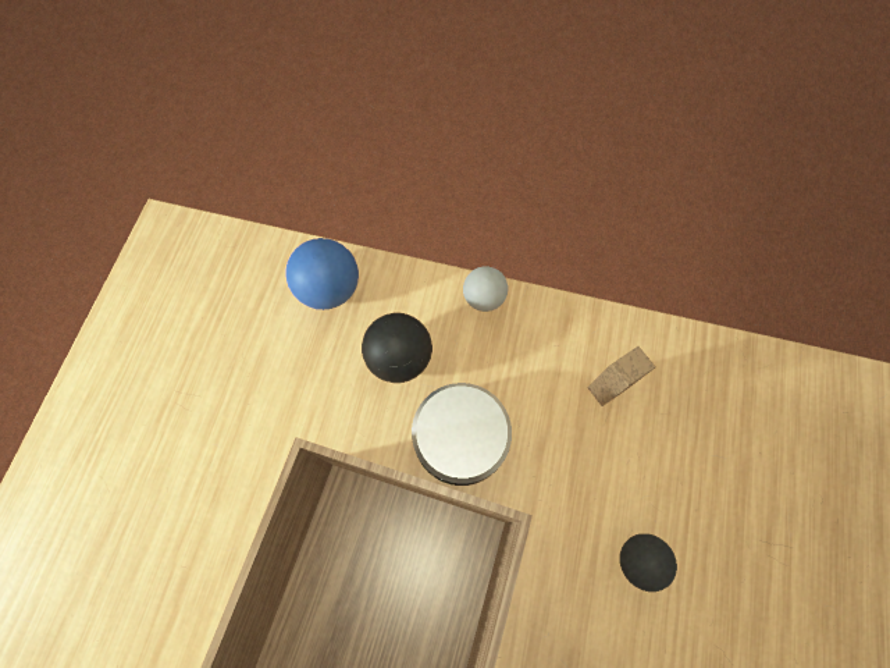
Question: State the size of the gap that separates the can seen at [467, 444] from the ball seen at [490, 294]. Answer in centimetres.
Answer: 7

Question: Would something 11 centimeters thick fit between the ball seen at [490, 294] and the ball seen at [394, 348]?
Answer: nope

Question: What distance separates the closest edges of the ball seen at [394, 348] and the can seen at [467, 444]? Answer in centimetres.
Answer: 2

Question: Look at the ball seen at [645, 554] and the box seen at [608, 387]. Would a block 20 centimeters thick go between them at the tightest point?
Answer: nope

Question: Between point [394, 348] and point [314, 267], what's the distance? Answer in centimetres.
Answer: 10

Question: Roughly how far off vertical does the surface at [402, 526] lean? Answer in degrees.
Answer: 90

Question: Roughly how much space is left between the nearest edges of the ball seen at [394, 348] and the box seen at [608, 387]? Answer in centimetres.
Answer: 15

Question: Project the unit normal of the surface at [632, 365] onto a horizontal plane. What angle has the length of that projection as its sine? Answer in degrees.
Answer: 0

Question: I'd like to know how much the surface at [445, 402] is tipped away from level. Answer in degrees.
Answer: 0

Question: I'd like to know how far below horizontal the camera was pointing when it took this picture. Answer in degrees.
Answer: 70

